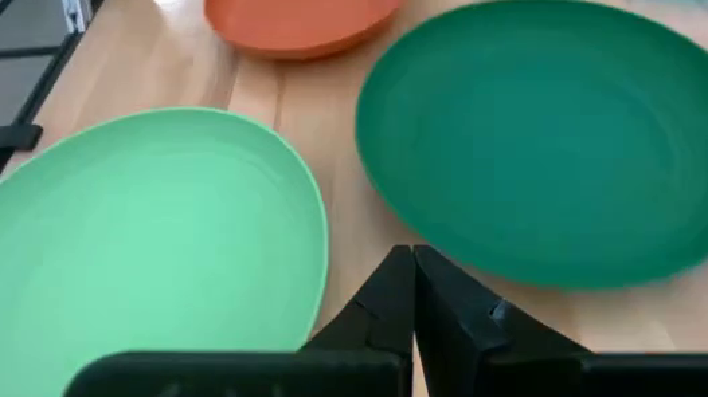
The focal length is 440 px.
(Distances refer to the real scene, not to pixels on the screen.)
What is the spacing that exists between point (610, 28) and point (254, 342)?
13.15 inches

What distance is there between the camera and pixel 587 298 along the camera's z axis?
0.797ft

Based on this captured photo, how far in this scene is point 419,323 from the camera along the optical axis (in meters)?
0.090

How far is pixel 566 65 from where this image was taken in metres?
0.321

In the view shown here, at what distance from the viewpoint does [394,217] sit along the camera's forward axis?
288mm

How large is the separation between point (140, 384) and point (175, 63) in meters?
0.431

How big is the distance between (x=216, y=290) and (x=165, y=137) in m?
0.125

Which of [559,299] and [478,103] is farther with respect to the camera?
[478,103]

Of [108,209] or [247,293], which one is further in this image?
[108,209]

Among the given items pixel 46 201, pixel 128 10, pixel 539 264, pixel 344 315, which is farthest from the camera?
pixel 128 10

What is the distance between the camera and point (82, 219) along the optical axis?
31.1 centimetres

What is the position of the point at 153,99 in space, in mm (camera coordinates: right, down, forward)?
(-177, -88, 388)

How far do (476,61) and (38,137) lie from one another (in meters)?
0.373

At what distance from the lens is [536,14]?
0.334m

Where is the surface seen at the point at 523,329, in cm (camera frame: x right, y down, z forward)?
(2.5, 1.9, 6.4)

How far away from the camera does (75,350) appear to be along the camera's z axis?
0.267 meters

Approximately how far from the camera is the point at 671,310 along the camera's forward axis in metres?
0.233

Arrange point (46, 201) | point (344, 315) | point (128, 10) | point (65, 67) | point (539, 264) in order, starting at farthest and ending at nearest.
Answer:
1. point (128, 10)
2. point (65, 67)
3. point (46, 201)
4. point (539, 264)
5. point (344, 315)

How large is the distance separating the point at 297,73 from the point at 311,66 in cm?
1.4

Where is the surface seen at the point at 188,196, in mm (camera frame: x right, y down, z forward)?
(-119, -2, 316)

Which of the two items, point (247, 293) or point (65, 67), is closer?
point (247, 293)

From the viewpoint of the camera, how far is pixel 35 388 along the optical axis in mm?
257

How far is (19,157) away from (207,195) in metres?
0.184
